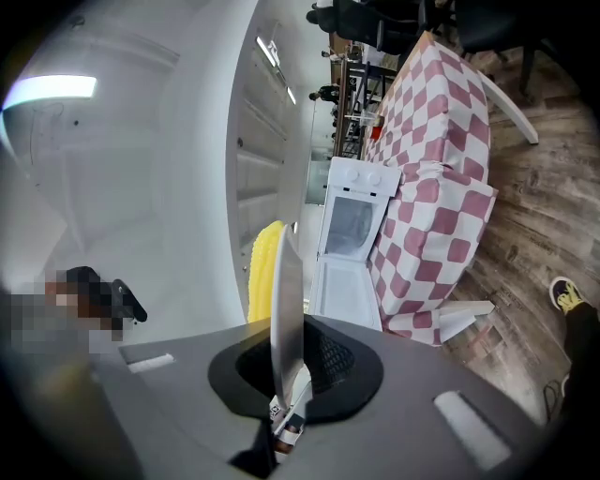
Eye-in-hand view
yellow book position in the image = not found
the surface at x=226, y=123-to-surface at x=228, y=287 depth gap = 1.0 m
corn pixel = x=263, y=272
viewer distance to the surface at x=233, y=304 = 2.3 m
